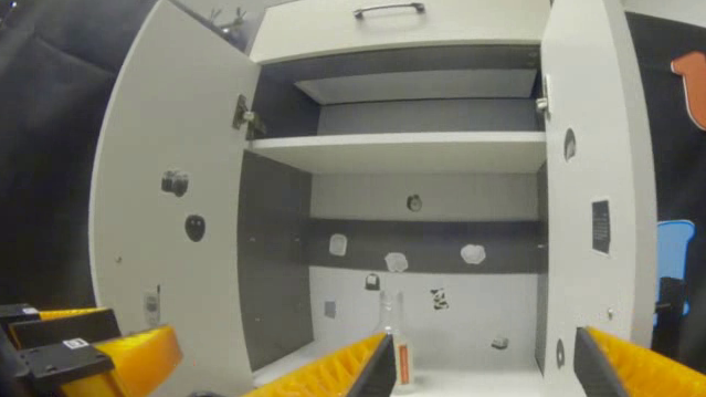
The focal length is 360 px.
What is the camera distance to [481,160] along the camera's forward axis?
0.540 metres

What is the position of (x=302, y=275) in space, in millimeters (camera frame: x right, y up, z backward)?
(-118, -186, -757)

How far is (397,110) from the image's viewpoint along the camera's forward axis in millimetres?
720

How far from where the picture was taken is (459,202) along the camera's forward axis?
0.710 meters

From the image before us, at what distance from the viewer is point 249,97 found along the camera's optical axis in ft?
1.798

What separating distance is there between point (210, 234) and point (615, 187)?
0.491m

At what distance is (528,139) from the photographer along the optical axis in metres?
0.399

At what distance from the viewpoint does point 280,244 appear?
2.213ft

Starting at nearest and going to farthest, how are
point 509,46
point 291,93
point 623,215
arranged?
point 623,215 → point 509,46 → point 291,93

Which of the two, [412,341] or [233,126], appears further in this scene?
[412,341]

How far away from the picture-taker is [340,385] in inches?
4.37

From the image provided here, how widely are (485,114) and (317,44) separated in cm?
36.3

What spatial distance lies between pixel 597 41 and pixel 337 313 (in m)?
0.773

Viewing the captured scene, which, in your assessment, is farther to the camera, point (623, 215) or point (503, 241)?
point (503, 241)

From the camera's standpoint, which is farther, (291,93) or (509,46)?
(291,93)

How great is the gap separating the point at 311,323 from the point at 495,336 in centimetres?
41.4

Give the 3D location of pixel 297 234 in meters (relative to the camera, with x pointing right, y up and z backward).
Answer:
(-0.119, -0.085, -0.742)

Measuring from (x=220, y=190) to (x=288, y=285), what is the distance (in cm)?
29.0

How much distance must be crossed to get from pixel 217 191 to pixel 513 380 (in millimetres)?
622

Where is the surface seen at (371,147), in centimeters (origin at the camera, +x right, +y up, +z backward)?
(2.6, 8.3, -51.4)

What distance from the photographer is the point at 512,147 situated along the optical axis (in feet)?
1.439

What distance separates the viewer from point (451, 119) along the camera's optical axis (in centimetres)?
67.6

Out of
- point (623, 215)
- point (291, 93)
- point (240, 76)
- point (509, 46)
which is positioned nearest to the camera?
point (623, 215)
